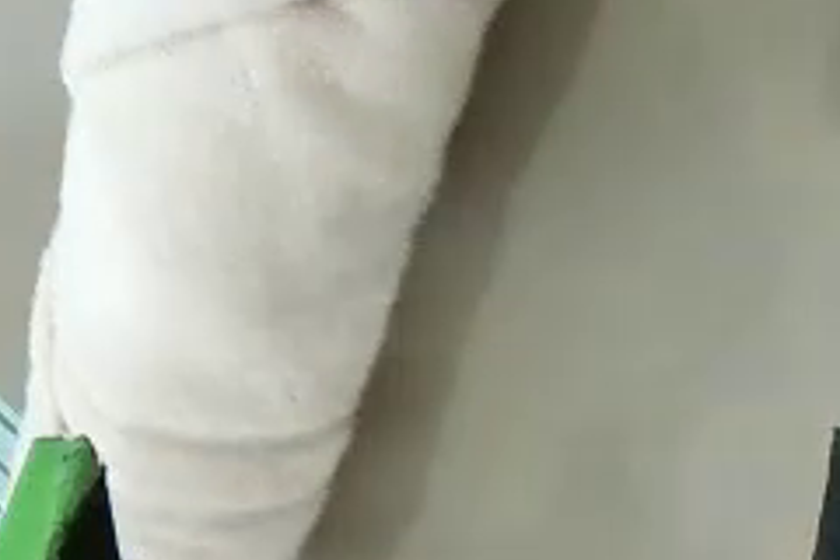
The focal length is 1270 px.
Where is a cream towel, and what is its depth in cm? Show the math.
Position in the image: (274, 232)
Edges: (62, 173), (403, 266)
Apparent size = sqrt((403 - 62)**2 + (266 - 173)**2) = 353 px
Actual size ~ 7.0 cm
Distance = focal length * actual size / apparent size = 1270 * 7.0 / 353 = 25.2 cm
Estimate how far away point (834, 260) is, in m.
0.23
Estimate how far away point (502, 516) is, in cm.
28.2
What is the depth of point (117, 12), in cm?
22.1
